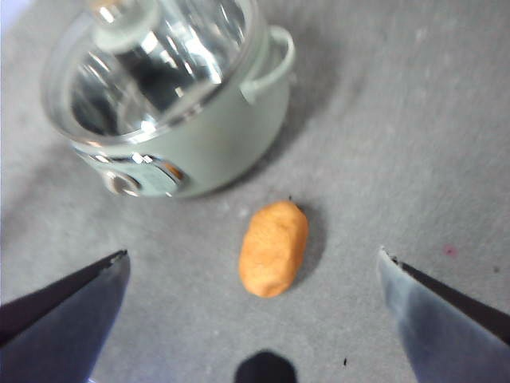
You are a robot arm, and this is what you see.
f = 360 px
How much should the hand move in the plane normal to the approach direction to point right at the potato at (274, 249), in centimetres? 1.2 right; 9.0 down
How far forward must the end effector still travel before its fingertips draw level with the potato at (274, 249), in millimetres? 160
